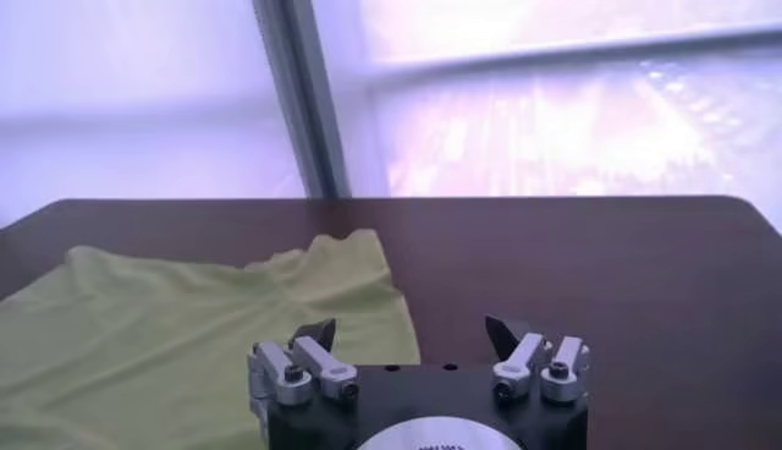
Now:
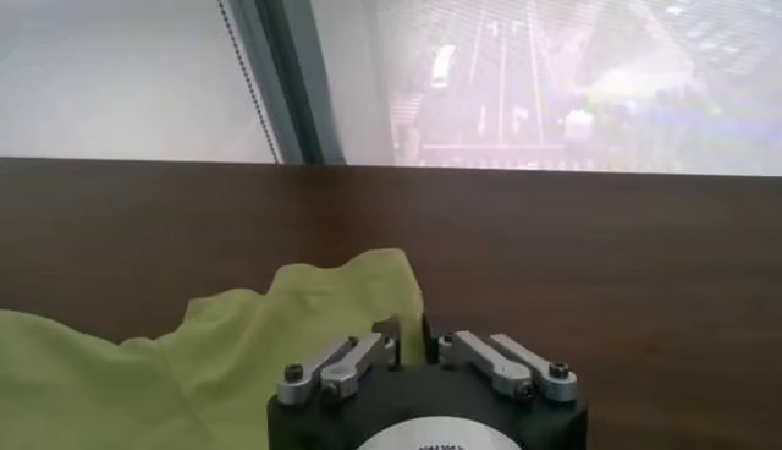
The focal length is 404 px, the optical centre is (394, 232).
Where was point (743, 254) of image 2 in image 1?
[529, 263]
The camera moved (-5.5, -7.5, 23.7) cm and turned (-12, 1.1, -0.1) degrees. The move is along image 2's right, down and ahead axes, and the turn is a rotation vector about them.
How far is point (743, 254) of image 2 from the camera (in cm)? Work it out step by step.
In image 1: (529, 263)
Lens distortion: small
With the camera's turn undone = (529, 263) rotated by (12, -1.1, 0.1) degrees = (521, 178)
Shift in x = 521 - 743 = -222 px
Pixels from centre = 521 - 394 = 127 px
Depth = (focal length * move right - pixels from centre * move ahead) / shift = (404 * (-5.5) - 127 * 23.7) / (-222) = (-2222 - 3009.9) / (-222) = -5231.9 / (-222) = 23.6 cm
